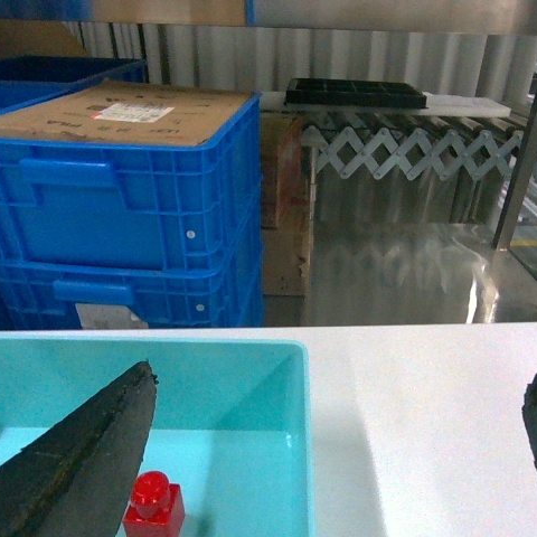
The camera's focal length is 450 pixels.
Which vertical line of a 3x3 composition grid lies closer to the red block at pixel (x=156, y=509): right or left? left
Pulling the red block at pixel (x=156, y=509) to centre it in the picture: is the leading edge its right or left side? right
